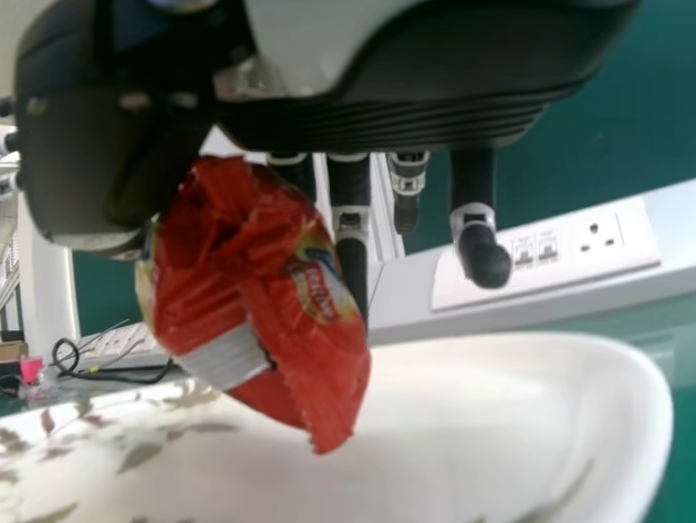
[request] Compare the depth of the spot at pixel <563, 275> and the spot at pixel <80, 429>; which is closer to the camera? Reply in plain English.
[reply] The spot at pixel <80, 429>, I think.
[request] Compare the depth of the spot at pixel <640, 215> and the spot at pixel <96, 436>; which is closer to the camera? Reply in plain English.
[reply] The spot at pixel <96, 436>, I think.
[request] Compare the depth of the spot at pixel <30, 449> and the spot at pixel <539, 171>; which is closer to the camera? Reply in plain English.
[reply] The spot at pixel <30, 449>, I think.
[request] Roughly how far is the spot at pixel <461, 295> from the spot at pixel <539, 171> in the actual scene, in centimeters? Reply in plain English.
[reply] Roughly 16.3 cm.
[request] Range to the spot at pixel <461, 295>, in centimeters? Reply in plain English.
[reply] It's 37.1 cm away.
